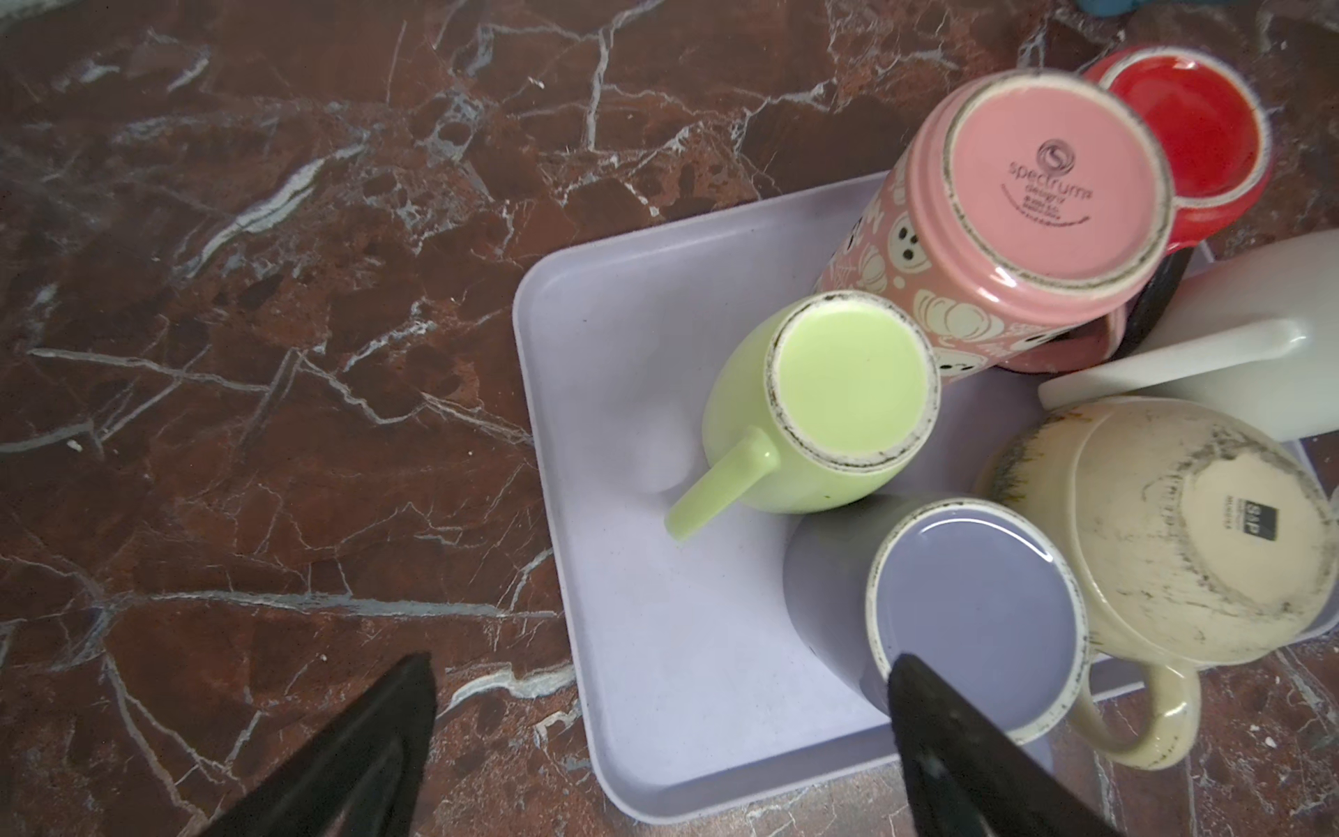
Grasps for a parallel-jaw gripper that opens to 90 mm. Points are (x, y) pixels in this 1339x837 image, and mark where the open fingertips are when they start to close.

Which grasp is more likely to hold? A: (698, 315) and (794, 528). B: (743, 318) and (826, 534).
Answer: B

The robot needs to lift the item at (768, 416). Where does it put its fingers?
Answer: [[743, 311], [809, 543]]

